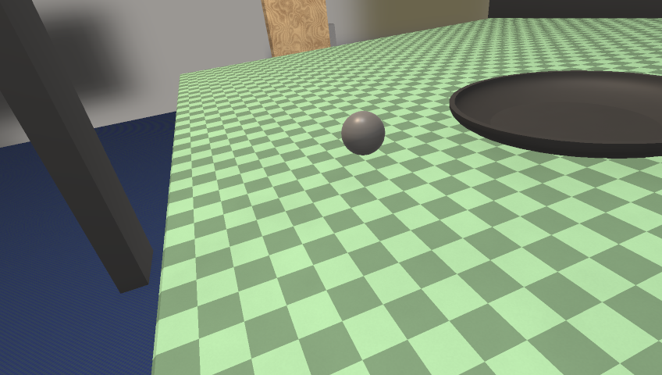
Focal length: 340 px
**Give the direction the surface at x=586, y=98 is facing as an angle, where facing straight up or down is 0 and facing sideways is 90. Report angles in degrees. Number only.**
16

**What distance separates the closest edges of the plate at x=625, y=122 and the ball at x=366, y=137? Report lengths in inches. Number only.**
2.3

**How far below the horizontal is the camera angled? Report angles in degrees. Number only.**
29

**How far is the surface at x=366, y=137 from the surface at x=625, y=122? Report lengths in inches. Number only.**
8.2

